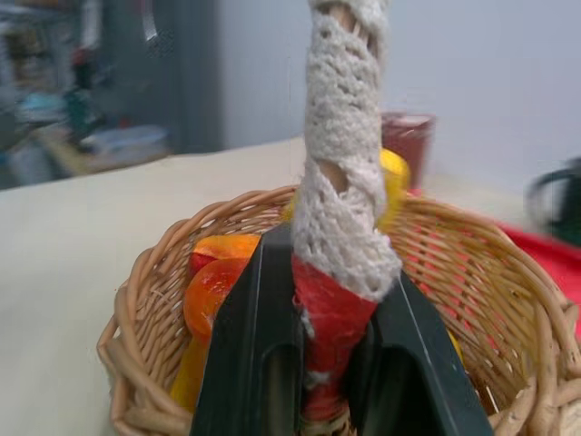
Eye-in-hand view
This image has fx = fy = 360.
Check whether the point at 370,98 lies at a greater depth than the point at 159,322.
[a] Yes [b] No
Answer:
b
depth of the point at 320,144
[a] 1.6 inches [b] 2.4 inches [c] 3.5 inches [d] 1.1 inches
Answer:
b
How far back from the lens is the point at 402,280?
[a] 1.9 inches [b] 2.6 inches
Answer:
b
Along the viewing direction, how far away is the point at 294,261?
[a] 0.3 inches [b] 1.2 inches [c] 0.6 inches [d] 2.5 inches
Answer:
d
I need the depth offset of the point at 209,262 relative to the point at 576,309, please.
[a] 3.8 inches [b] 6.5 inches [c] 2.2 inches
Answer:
c
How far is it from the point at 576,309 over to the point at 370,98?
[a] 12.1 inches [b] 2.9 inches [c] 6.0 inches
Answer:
c
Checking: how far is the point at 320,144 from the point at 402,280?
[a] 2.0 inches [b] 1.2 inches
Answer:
b
